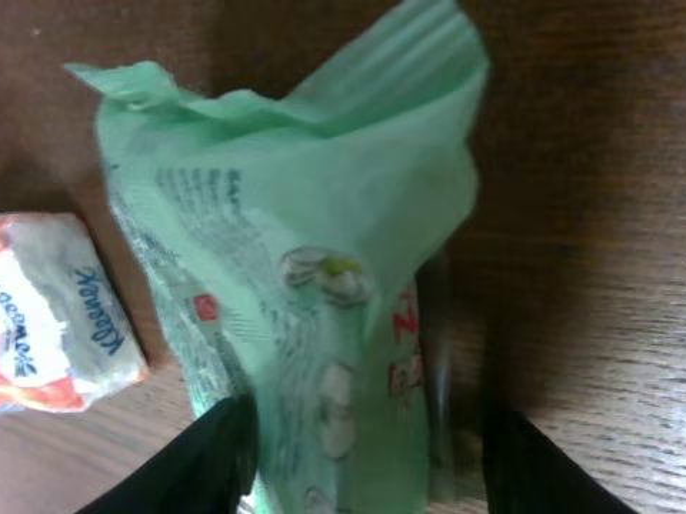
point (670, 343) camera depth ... 7.8 centimetres
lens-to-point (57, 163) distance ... 13.2 centimetres
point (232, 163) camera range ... 7.5 centimetres
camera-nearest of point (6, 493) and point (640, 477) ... point (640, 477)
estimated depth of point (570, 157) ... 7.6 centimetres
